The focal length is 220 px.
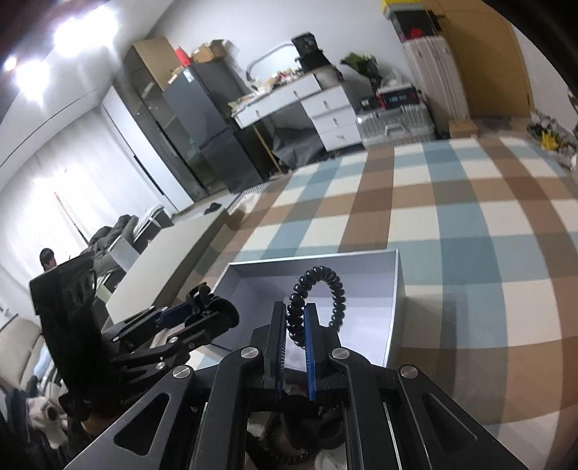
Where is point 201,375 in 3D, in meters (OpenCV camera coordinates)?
(-0.035, 0.046, 0.067)

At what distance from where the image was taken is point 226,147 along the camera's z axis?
74.20 inches

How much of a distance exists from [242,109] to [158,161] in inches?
63.09

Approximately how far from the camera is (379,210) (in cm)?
29.8

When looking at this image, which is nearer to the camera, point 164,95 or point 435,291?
point 435,291

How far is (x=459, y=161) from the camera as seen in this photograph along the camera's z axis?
11.29 inches

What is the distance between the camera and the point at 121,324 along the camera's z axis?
0.171 meters

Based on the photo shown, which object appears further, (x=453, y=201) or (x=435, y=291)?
(x=453, y=201)

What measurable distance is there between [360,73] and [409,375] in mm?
1926

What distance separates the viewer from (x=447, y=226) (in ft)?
0.718

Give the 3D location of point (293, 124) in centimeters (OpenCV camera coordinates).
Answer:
(-2.4, -126.7, 197.9)

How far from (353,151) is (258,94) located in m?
0.908

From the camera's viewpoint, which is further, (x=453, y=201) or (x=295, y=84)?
(x=295, y=84)

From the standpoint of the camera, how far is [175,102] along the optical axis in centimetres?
157.9

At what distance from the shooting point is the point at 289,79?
130.3cm

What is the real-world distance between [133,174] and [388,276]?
364.9 centimetres

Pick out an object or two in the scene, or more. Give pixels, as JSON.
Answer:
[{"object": "spiral hair tie", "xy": [318, 300]}]

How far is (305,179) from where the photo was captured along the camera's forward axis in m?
0.503
